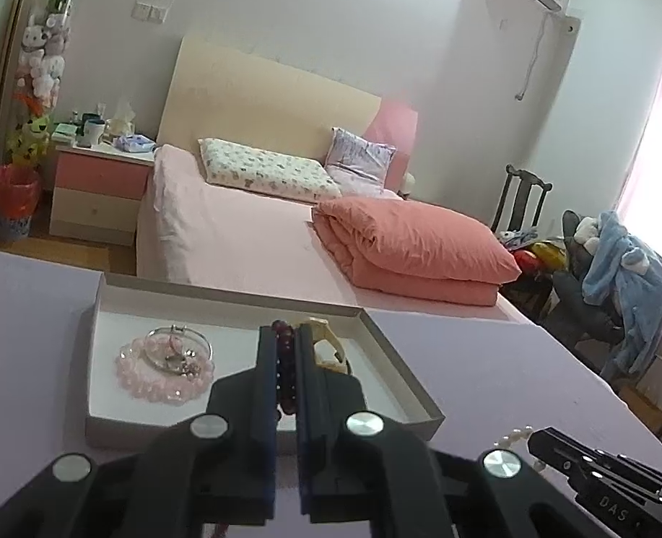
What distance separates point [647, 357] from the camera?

Approximately 173.5 centimeters.

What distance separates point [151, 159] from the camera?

Approximately 185.7 centimeters.

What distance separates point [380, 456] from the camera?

Approximately 7.4 centimeters.

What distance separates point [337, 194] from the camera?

Approximately 209.3 centimeters.

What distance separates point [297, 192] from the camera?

Approximately 201.8 centimeters.

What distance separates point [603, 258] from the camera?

Approximately 192.9 centimeters.

